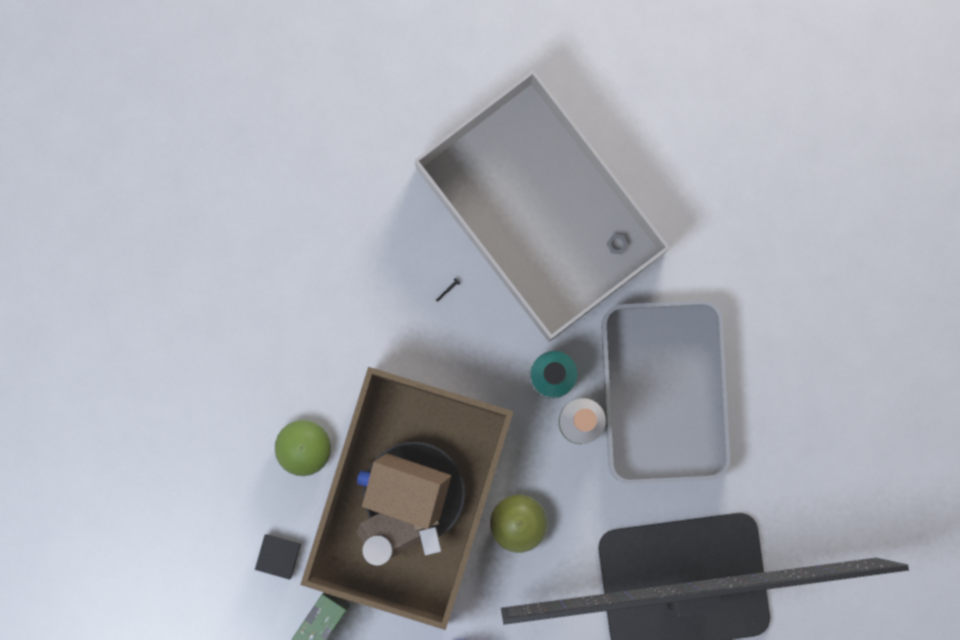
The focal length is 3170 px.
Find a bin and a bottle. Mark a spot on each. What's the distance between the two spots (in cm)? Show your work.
Bin: pixel (665, 392), depth ≈ 433.1 cm
Bottle: pixel (581, 421), depth ≈ 410.1 cm
Gap across the image ≈ 12.6 cm
Depth gap = 433.1 − 410.1 = 23.0 cm
Straight-line distance = √(gap across the image² + depth gap²) = √(12.6² + 23.0²) = 26.2 cm
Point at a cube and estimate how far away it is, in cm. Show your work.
Pixel: (277, 556)
Opposite edges: (259, 551), (295, 562)
Span in pixels = √((295 − 259)² + (562 − 551)²) = 38 px
Real span ≈ 5.1 cm
Depth = focal length × real span ÷ span in pixels = 3170 × 5.1 ÷ 38 = 425.4 cm
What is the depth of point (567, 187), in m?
4.344
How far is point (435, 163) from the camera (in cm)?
434.6
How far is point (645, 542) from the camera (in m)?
4.315
